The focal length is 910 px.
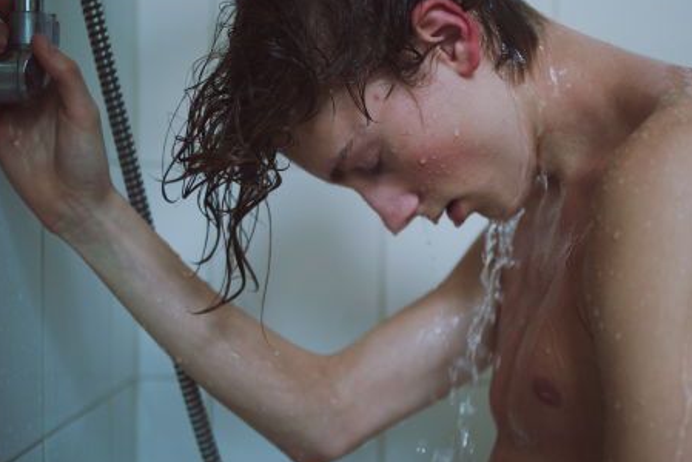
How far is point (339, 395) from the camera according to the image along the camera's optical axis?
100cm

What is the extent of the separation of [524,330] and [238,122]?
37 cm

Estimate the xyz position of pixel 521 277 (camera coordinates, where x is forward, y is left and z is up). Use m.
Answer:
(0.97, -0.19, -0.05)

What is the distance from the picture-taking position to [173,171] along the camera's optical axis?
1.26 meters

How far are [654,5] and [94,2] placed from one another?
31.9 inches

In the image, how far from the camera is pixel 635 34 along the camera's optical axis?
126 centimetres

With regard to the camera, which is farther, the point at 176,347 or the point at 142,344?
the point at 142,344

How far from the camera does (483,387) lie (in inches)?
50.8

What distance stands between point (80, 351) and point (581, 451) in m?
0.57

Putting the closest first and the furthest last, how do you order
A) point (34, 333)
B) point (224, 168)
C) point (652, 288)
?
point (652, 288)
point (224, 168)
point (34, 333)

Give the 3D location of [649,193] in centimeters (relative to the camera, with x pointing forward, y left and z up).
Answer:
(63, -21, 3)

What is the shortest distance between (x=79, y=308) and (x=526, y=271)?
51 cm

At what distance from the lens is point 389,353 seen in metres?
1.03

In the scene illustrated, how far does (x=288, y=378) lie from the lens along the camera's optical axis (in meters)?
0.96

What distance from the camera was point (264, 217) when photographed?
1279 millimetres

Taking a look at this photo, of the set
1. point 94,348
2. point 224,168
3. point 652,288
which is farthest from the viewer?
point 94,348

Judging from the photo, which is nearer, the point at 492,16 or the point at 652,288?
the point at 652,288

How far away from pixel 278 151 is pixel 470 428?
2.16 ft

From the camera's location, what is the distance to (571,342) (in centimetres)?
81

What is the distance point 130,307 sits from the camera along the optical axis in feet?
2.84

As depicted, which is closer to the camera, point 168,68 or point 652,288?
point 652,288

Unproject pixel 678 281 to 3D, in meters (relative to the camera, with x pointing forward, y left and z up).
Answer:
(0.61, -0.22, -0.03)

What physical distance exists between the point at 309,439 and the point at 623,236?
1.58 feet
